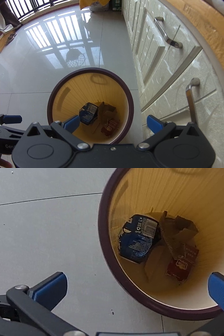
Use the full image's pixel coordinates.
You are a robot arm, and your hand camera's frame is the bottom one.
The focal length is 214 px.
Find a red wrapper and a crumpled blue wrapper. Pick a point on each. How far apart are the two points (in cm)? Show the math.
Red wrapper: pixel (182, 265), depth ≈ 47.7 cm
Crumpled blue wrapper: pixel (138, 239), depth ≈ 45.7 cm
Offset in the image plane ≈ 11.9 cm
Depth offset = 47.7 - 45.7 = 2.0 cm
Total distance = √(offset in the image plane² + depth offset²) = √(11.9² + 2.0²) = 12.1 cm
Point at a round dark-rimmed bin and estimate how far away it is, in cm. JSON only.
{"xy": [185, 227], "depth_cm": 48.2}
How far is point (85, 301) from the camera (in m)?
0.461
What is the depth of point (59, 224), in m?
0.501
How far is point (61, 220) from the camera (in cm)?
50.5
